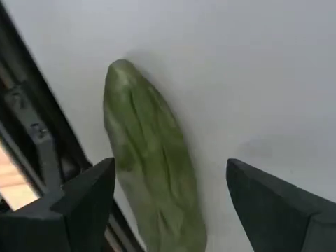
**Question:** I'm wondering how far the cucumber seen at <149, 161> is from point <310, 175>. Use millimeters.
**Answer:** approx. 79 millimeters

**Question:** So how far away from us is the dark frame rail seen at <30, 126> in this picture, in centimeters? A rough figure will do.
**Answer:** approx. 15 centimeters

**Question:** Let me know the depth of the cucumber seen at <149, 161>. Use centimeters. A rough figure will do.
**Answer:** approx. 12 centimeters

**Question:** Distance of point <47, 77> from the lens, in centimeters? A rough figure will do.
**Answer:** approx. 14 centimeters

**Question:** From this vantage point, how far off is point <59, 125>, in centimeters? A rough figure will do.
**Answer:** approx. 15 centimeters

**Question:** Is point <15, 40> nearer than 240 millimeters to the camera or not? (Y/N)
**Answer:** Y

